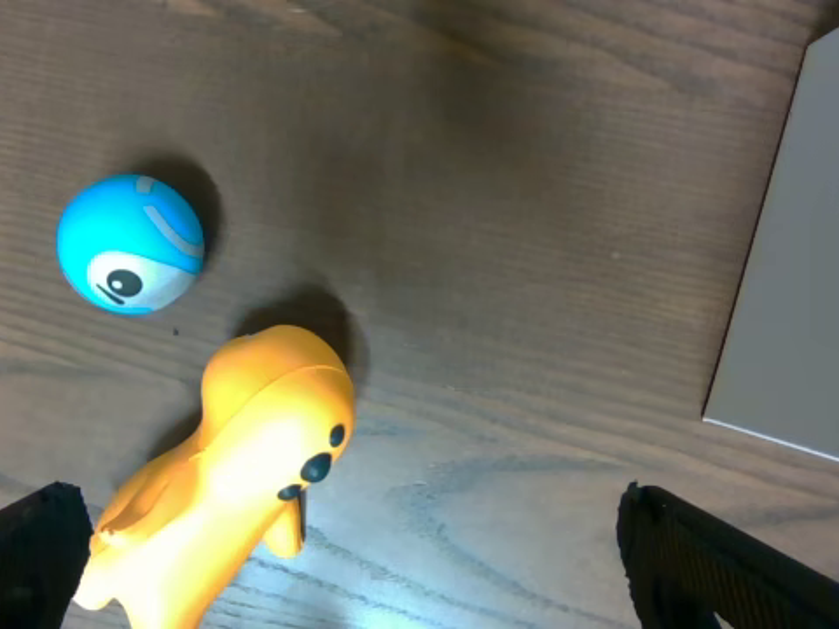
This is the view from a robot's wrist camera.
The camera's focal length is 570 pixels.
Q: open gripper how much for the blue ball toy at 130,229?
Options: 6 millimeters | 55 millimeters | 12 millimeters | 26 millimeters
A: 55 millimeters
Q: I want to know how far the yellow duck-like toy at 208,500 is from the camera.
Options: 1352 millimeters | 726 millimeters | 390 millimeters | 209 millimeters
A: 209 millimeters
